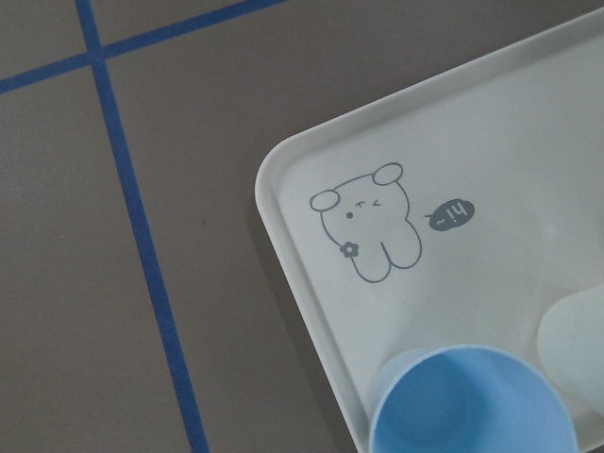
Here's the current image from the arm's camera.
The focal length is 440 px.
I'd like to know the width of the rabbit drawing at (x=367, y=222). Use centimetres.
4.9

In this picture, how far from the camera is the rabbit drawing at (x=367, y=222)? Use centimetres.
26.2

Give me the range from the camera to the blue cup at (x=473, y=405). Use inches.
9.3

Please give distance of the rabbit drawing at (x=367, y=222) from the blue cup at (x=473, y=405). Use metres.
0.115

